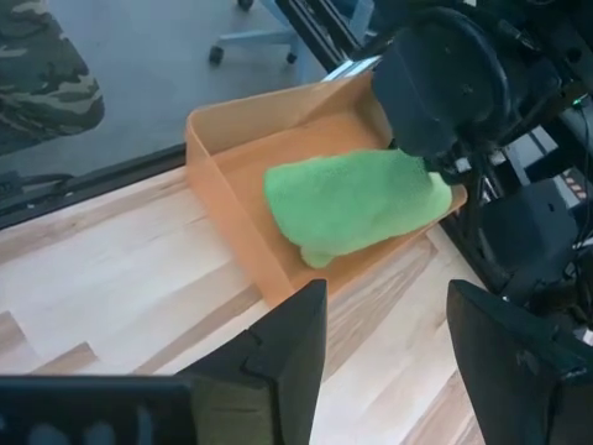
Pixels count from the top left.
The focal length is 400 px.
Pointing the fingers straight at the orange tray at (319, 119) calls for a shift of 4.8 cm to the left and 0.5 cm up.
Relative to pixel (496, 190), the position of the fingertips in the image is lower.
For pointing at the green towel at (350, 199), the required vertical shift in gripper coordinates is down.
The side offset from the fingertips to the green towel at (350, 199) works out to 1.0 cm to the left.
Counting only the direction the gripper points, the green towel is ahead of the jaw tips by 18.2 cm.
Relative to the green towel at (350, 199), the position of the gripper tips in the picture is lower.
